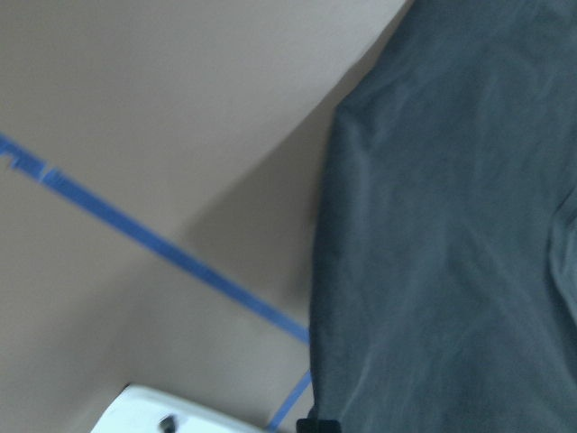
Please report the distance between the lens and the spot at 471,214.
about 13 inches
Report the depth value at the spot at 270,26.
about 10 inches
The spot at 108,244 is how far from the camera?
about 9 inches
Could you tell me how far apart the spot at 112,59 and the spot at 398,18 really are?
about 7 inches
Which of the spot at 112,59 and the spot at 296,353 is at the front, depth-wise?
the spot at 112,59
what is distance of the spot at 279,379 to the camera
about 13 inches
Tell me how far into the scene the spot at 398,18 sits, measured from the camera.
about 11 inches
